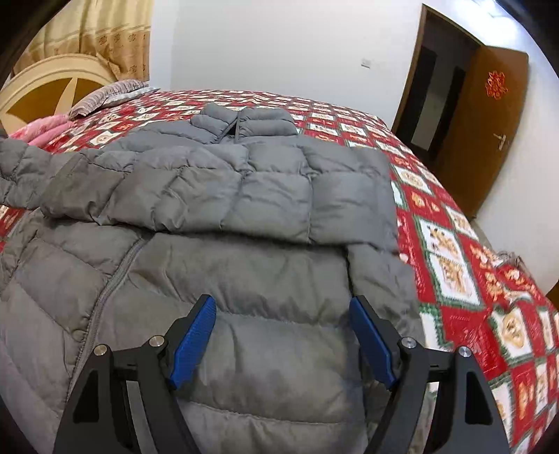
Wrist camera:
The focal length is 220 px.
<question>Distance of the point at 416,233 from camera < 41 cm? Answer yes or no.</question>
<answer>Yes.</answer>
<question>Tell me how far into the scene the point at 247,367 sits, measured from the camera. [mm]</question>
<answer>90 mm.</answer>
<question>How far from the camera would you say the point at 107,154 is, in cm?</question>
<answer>20.9 cm.</answer>
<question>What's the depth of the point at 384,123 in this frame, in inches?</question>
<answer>36.1 in.</answer>
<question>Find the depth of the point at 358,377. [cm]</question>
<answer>9.0 cm.</answer>
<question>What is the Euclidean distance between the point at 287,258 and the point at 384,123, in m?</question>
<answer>1.132 m.</answer>
